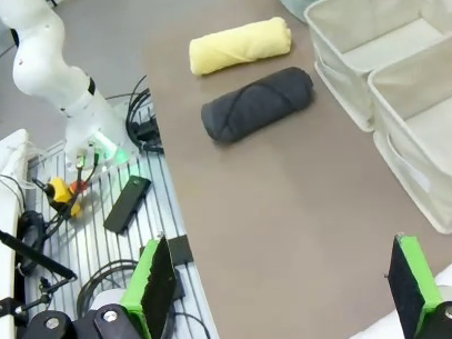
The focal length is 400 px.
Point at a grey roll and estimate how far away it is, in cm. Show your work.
Pixel: (273, 97)
Endpoints: (205, 129), (310, 79)
Span in the image = sqrt((310 - 205)^2 + (129 - 79)^2) = 116 px
Actual span ≈ 20.8 cm
Distance = focal length * actual span / span in the image = 400 * 20.8 / 116 = 71.7 cm
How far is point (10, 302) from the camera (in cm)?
74.1
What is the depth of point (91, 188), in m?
0.988
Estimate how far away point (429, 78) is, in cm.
62.0
